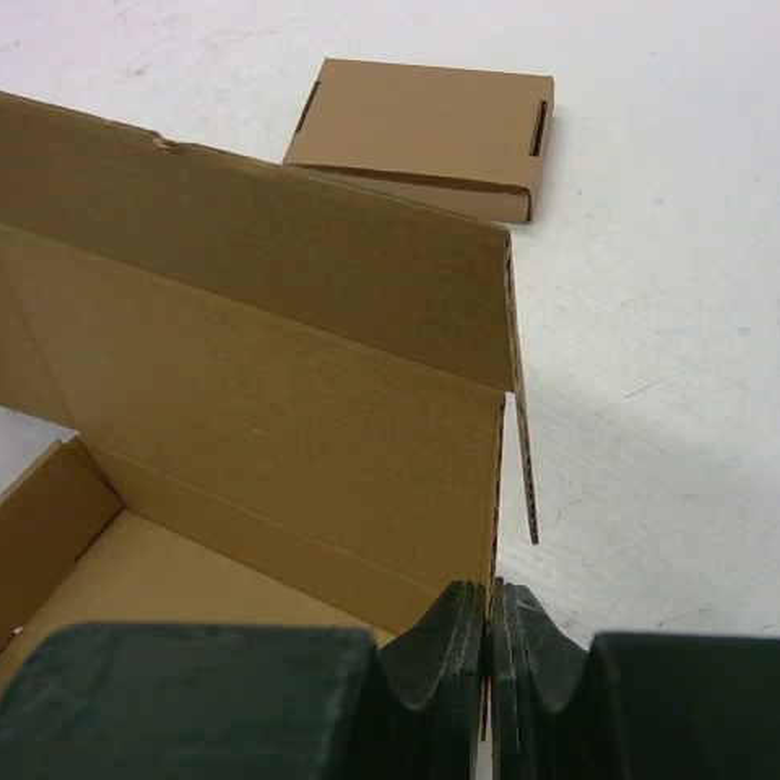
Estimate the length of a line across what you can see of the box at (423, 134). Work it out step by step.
Real size ≈ 13.2 cm
Edges: (300, 117), (547, 152)
Apparent size = sqrt((547 - 300)^2 + (152 - 117)^2) = 249 px
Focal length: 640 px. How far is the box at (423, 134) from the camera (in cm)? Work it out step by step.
Distance from the camera = focal length * real size / apparent size = 640 * 13.2 / 249 = 33.9 cm
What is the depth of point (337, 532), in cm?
20.3
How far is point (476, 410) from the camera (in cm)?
14.5
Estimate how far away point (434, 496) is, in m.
0.170
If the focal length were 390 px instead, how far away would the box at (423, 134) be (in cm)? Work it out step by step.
Distance from the camera = focal length * real size / apparent size = 390 * 13.2 / 249 = 20.7 cm
